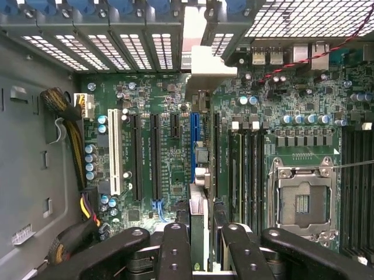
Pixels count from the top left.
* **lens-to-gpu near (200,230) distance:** 12.4 cm
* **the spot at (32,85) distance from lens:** 16.7 cm
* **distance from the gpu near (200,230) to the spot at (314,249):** 5.6 cm
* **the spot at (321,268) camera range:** 8.1 cm
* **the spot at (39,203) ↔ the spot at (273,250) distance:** 16.6 cm
